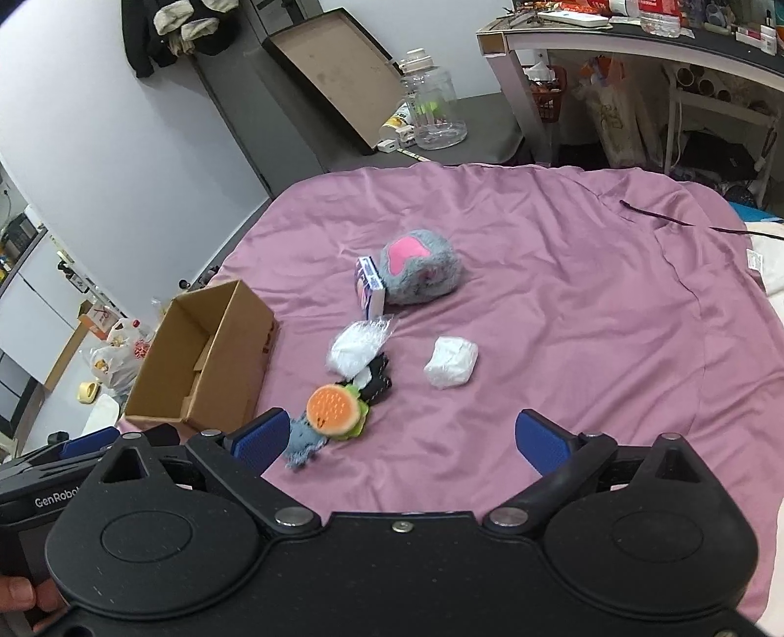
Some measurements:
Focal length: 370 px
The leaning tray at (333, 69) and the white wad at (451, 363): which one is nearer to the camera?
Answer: Of the white wad at (451, 363) and the leaning tray at (333, 69), the one nearer the lens is the white wad.
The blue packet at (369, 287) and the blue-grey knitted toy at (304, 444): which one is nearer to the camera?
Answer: Of the blue-grey knitted toy at (304, 444) and the blue packet at (369, 287), the one nearer the lens is the blue-grey knitted toy.
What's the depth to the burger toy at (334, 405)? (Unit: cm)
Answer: The estimated depth of the burger toy at (334, 405) from the camera is 33.3 cm.
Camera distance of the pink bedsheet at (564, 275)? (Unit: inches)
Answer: Seen from the camera, the pink bedsheet at (564, 275) lies at a depth of 14.5 in.
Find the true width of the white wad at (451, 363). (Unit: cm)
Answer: The physical width of the white wad at (451, 363) comes out to 4.0 cm.
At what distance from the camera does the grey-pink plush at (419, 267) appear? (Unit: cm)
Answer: The distance from the camera to the grey-pink plush at (419, 267) is 37.3 cm.
